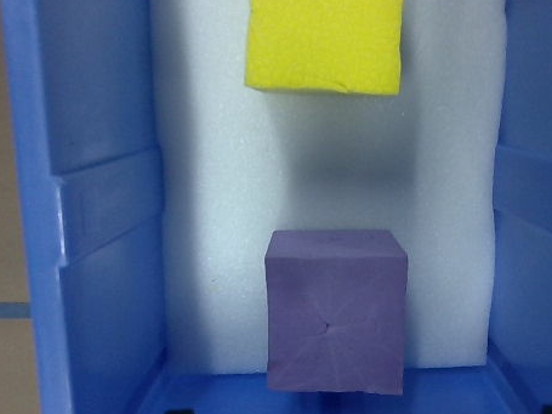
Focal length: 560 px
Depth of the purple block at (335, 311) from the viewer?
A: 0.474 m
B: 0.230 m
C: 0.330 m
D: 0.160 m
B
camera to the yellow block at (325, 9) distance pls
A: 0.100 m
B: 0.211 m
B
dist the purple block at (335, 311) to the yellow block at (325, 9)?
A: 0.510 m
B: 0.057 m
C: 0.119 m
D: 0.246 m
C
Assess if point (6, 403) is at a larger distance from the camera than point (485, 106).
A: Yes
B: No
A
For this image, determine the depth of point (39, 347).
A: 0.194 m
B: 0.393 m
A
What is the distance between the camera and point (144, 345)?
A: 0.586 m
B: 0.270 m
B
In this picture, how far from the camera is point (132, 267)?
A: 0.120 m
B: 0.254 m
B
